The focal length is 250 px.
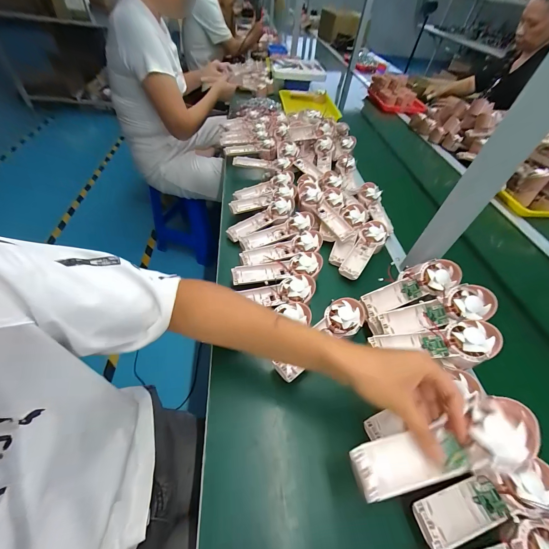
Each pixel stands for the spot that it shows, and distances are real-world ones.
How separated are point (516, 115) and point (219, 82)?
3.763ft

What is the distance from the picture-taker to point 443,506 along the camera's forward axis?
296 millimetres

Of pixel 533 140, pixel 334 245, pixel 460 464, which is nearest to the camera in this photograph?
pixel 460 464

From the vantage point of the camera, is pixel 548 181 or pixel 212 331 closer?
pixel 212 331

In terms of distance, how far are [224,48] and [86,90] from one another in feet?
4.20

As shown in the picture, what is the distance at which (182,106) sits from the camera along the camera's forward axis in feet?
2.87

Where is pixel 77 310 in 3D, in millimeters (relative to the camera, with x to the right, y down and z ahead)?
(-179, 33, 231)

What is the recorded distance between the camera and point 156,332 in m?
0.31

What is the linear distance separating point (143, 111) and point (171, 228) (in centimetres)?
82.3

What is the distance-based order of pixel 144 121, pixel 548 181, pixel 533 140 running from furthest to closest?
pixel 144 121
pixel 548 181
pixel 533 140

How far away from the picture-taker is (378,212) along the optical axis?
677mm

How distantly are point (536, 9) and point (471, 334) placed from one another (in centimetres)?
168.6

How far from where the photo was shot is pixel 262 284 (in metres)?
0.48

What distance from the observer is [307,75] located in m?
1.32

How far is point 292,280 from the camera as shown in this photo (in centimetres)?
46.9

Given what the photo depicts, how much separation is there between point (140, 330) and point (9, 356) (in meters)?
0.11

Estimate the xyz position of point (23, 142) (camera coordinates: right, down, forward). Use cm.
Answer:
(-196.7, -103.2, 199.6)

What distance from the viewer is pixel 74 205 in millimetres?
1775

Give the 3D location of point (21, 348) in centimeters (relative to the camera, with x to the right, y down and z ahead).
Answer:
(-20.5, 6.0, 20.6)

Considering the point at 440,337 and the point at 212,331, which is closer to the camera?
the point at 212,331

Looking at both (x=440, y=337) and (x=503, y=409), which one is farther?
(x=440, y=337)

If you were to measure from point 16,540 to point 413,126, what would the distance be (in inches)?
62.73

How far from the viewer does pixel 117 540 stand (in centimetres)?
31.8
